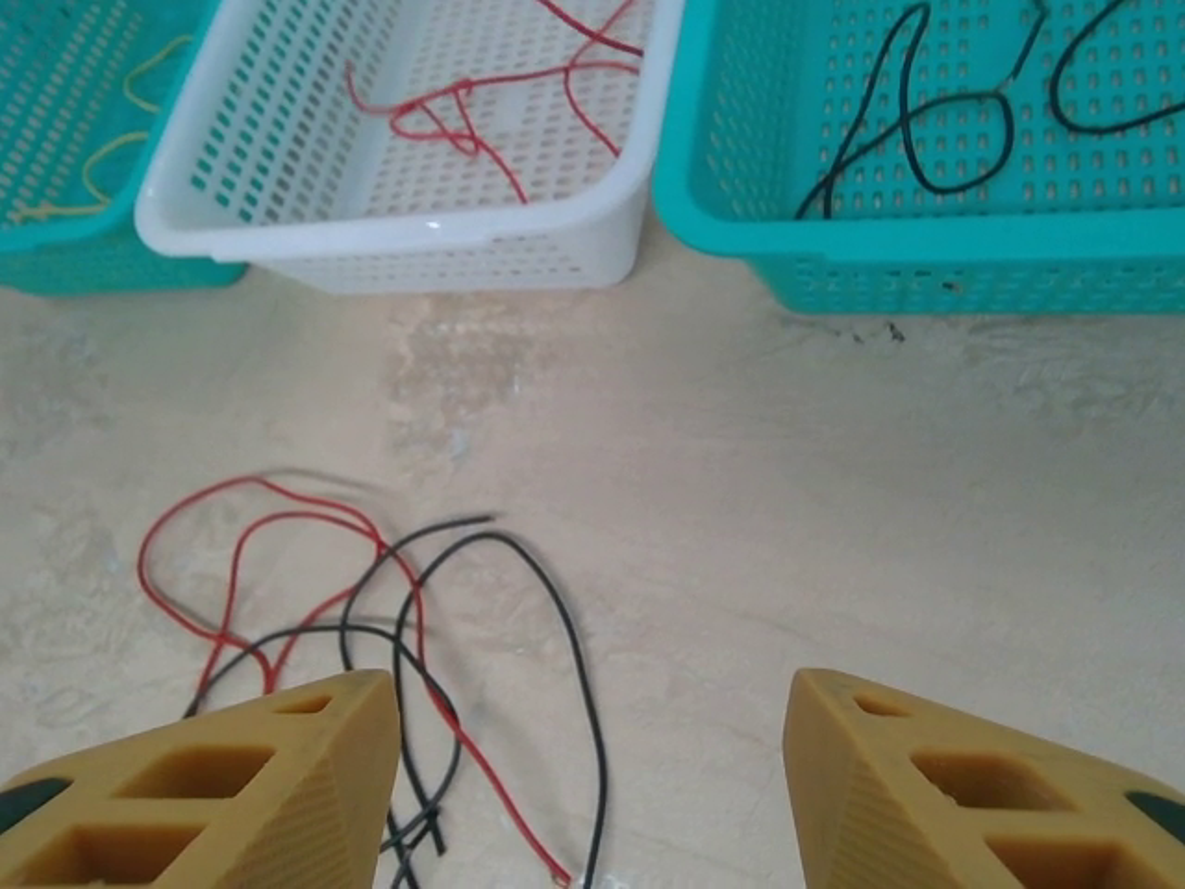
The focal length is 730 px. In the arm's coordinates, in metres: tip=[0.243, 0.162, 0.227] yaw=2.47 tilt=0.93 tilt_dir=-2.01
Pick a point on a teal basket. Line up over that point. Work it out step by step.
Teal basket: pixel (1076, 230)
Where the gripper would land: (764, 747)
Error right in the image ~ 0.112 m
Error up in the image ~ 0.134 m
Image right, in the arm's axes = (cos(yaw), sin(yaw)) = (cos(2.47), sin(2.47)) = (-0.783, 0.622)
Image up, in the arm's axes = (-sin(yaw), cos(yaw)) = (-0.622, -0.783)
Move = error right * image right + error up * image up = 0.112 * (-0.783, 0.622) + 0.134 * (-0.622, -0.783) = (-0.171, -0.035) m
New position = tip + move = (0.243, 0.162) + (-0.171, -0.035) = (0.072, 0.127) m
Distance to move = sqrt((-0.171)**2 + (-0.035)**2) = 0.175 m
Lined up before moving (within 0.02 m)? 0.175 >= 0.02, so no
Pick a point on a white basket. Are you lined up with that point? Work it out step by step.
White basket: pixel (273, 176)
Where the gripper would land: (764, 747)
Error right in the image ~ -0.238 m
Error up in the image ~ 0.298 m
Image right, in the arm's axes = (cos(yaw), sin(yaw)) = (cos(2.47), sin(2.47)) = (-0.783, 0.622)
Image up, in the arm's axes = (-sin(yaw), cos(yaw)) = (-0.622, -0.783)
Move = error right * image right + error up * image up = -0.238 * (-0.783, 0.622) + 0.298 * (-0.622, -0.783) = (0.001, -0.381) m
New position = tip + move = (0.243, 0.162) + (0.001, -0.381) = (0.244, -0.219) m
Distance to move = sqrt(0.001**2 + (-0.381)**2) = 0.381 m
Lined up (within 0.02 m)? 0.381 >= 0.02, so no
